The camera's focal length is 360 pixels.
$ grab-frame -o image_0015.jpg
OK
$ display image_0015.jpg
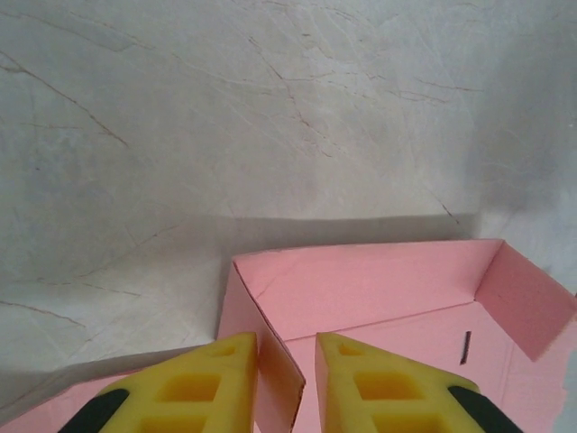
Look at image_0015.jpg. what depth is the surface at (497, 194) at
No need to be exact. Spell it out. One hundred ninety-three millimetres
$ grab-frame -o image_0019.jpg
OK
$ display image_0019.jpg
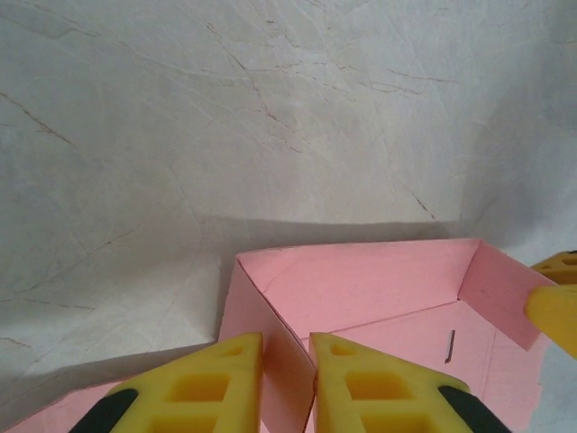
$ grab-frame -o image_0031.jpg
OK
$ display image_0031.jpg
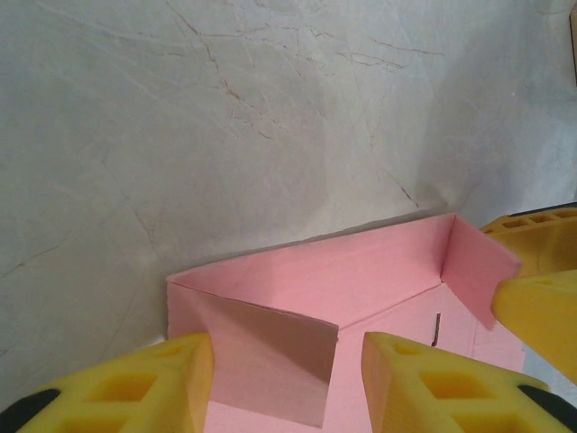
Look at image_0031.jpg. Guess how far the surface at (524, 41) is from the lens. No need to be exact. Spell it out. One hundred ninety-five millimetres
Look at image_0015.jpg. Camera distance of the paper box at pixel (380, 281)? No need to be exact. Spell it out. One hundred fifty-five millimetres
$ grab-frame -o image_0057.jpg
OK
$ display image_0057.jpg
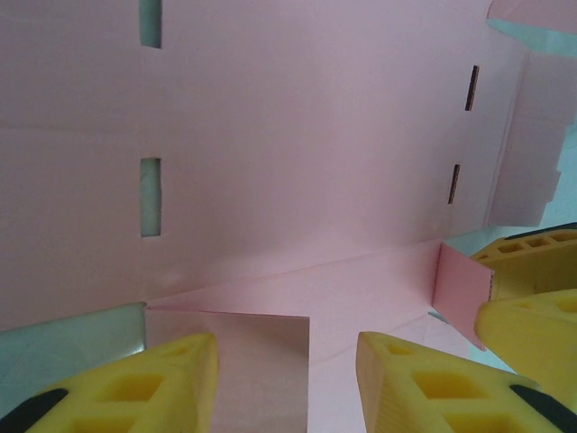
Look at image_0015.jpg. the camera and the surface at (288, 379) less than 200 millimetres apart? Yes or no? Yes
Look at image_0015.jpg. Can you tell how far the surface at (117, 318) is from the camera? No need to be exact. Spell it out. One hundred eight millimetres
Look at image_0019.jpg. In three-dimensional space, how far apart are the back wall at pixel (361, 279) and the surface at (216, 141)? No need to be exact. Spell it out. Eighty-three millimetres
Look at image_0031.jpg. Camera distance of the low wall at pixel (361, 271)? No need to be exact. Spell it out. One hundred forty-one millimetres
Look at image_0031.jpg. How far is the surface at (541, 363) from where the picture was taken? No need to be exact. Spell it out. Three hundred fifty-two millimetres
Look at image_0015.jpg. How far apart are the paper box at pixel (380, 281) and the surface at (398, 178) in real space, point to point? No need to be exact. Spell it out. Forty-six millimetres
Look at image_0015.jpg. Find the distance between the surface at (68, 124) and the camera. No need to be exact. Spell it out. Ninety-four millimetres
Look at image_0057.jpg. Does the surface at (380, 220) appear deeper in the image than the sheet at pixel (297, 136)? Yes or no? Yes
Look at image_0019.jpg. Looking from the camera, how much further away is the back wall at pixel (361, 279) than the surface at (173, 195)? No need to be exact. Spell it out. Forty-two millimetres
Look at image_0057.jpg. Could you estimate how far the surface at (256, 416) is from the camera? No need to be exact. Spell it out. Ninety-six millimetres
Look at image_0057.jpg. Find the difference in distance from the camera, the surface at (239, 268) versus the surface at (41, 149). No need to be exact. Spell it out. Thirty-seven millimetres
